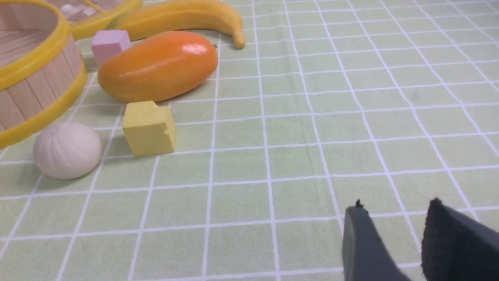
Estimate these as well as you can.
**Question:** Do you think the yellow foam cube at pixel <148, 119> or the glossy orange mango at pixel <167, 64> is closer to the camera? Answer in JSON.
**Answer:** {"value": "yellow foam cube"}

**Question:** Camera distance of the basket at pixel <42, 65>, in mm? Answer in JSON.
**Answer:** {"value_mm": 335}

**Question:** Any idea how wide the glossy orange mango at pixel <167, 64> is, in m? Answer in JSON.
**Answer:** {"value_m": 0.065}

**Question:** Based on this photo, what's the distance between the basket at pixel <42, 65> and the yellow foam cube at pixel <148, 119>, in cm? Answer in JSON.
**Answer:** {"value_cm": 12.8}

